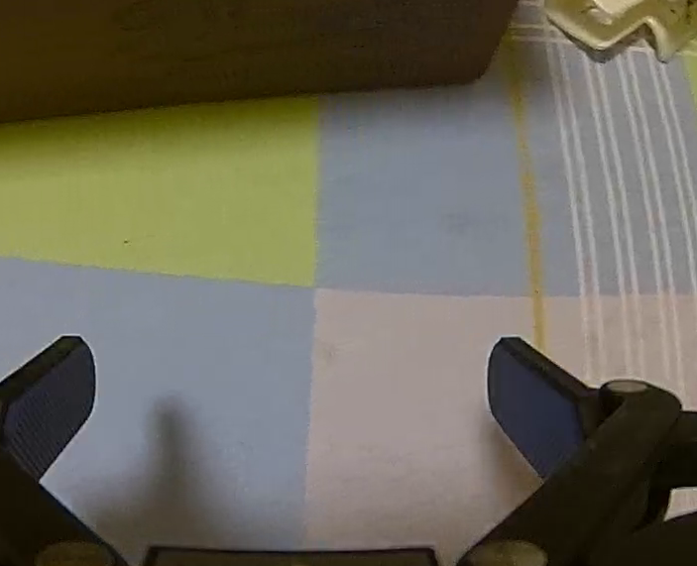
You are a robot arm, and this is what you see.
The distance from the camera to the spot at pixel [637, 156] is 24.9 cm.
The depth of the spot at pixel [335, 34] is 21.1 cm.
Measured from the camera, the spot at pixel [387, 255] is 23.0 cm away.
Between the spot at pixel [34, 17] and the spot at pixel [308, 146], the lens is nearest to the spot at pixel [34, 17].
